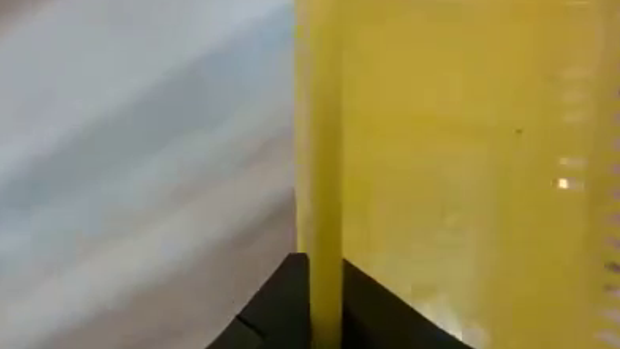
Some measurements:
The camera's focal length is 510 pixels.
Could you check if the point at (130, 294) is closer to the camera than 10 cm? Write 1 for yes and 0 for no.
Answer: 0
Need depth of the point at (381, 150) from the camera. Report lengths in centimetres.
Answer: 17.3 cm.
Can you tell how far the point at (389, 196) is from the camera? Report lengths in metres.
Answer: 0.174 m.
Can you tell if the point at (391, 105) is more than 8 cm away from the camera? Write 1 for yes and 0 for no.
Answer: 1
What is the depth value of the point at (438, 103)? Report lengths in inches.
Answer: 7.0 in.
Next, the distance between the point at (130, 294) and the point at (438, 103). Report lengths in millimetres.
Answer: 124 mm.
